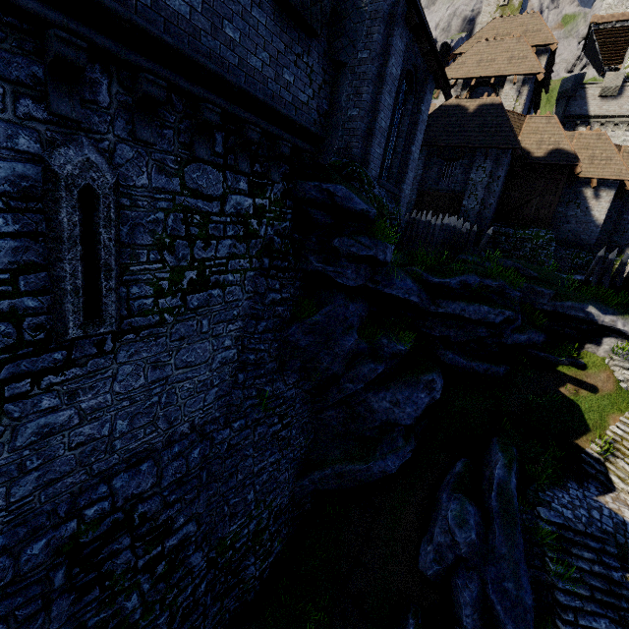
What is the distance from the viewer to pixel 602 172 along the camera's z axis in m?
19.7

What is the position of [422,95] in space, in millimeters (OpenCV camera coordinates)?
(4285, -8708, 12523)

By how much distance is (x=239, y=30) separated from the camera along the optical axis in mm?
5117

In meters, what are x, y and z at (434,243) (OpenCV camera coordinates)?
(5.92, -3.50, 15.47)

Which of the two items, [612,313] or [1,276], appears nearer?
[1,276]

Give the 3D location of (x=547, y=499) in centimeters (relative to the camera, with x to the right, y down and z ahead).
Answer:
(802, 636, 1080)

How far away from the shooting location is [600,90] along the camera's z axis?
29.3 metres

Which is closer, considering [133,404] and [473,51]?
[133,404]

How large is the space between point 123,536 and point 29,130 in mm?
6913

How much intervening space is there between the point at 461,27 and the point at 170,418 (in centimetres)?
9704

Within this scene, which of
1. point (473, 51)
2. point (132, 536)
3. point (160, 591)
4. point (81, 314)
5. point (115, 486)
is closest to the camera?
point (81, 314)

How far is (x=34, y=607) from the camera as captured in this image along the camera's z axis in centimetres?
503

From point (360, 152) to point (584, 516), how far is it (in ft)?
45.7

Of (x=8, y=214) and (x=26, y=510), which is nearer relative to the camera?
(x=8, y=214)

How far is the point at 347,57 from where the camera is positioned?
712 cm

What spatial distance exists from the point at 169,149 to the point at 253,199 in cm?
208

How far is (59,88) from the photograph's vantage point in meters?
3.77

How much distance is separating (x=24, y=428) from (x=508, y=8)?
39.4 meters

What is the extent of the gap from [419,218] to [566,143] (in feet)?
38.2

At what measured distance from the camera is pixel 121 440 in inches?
235

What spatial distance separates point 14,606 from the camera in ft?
15.8

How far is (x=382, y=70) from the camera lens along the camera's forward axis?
31.4ft

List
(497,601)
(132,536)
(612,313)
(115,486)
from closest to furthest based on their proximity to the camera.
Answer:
(115,486)
(132,536)
(497,601)
(612,313)
